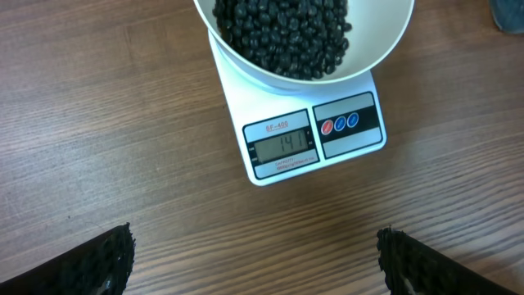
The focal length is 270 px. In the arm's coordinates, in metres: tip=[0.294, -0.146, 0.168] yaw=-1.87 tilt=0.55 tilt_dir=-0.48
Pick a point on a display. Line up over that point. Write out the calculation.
Display: at (288, 143)
Going straight down, the gripper lands at: (242, 195)
Offset right in the image ≈ 0.044 m
Offset up in the image ≈ 0.052 m
Image right, in the arm's axes = (cos(yaw), sin(yaw)) = (cos(-1.87), sin(-1.87)) = (-0.295, -0.956)
Image up, in the arm's axes = (-sin(yaw), cos(yaw)) = (0.956, -0.295)
Move = offset right * image right + offset up * image up = 0.044 * (-0.295, -0.956) + 0.052 * (0.956, -0.295) = (0.037, -0.057) m
Goal = tip + move = (0.294, -0.146) + (0.037, -0.057) = (0.331, -0.203) m
Distance to move = sqrt(0.037^2 + (-0.057)^2) = 0.068 m
Already lined up (within 0.02 m)? 0.068 >= 0.02, so no
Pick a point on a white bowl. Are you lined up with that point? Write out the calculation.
White bowl: at (379, 17)
Going straight down, the gripper lands at: (242, 195)
Offset right in the image ≈ 0.110 m
Offset up in the image ≈ 0.155 m
Image right, in the arm's axes = (cos(yaw), sin(yaw)) = (cos(-1.87), sin(-1.87)) = (-0.295, -0.956)
Image up, in the arm's axes = (-sin(yaw), cos(yaw)) = (0.956, -0.295)
Move = offset right * image right + offset up * image up = 0.110 * (-0.295, -0.956) + 0.155 * (0.956, -0.295) = (0.116, -0.151) m
Goal = tip + move = (0.294, -0.146) + (0.116, -0.151) = (0.410, -0.297) m
Distance to move = sqrt(0.116^2 + (-0.151)^2) = 0.190 m
Lined up (within 0.02 m)? 0.190 >= 0.02, so no
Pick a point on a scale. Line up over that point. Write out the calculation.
Scale: at (304, 130)
Going straight down, the gripper lands at: (242, 195)
Offset right in the image ≈ 0.060 m
Offset up in the image ≈ 0.066 m
Image right, in the arm's axes = (cos(yaw), sin(yaw)) = (cos(-1.87), sin(-1.87)) = (-0.295, -0.956)
Image up, in the arm's axes = (-sin(yaw), cos(yaw)) = (0.956, -0.295)
Move = offset right * image right + offset up * image up = 0.060 * (-0.295, -0.956) + 0.066 * (0.956, -0.295) = (0.045, -0.077) m
Goal = tip + move = (0.294, -0.146) + (0.045, -0.077) = (0.339, -0.223) m
Distance to move = sqrt(0.045^2 + (-0.077)^2) = 0.089 m
Already lined up (within 0.02 m)? 0.089 >= 0.02, so no
